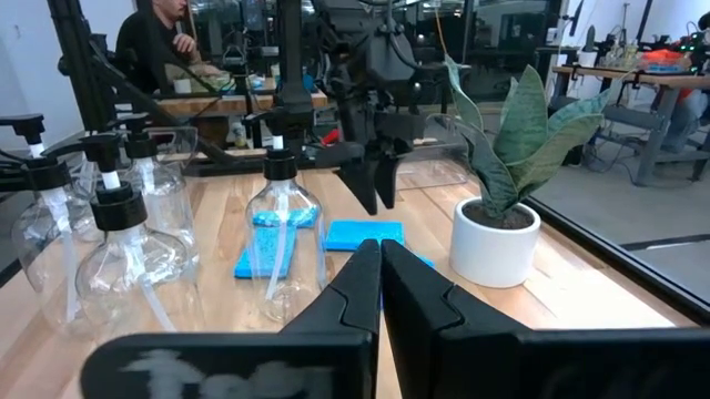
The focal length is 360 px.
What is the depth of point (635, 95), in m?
2.991
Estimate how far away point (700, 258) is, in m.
1.886
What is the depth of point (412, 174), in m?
0.729
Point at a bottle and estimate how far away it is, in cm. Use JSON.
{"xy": [284, 251], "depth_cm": 32.4}
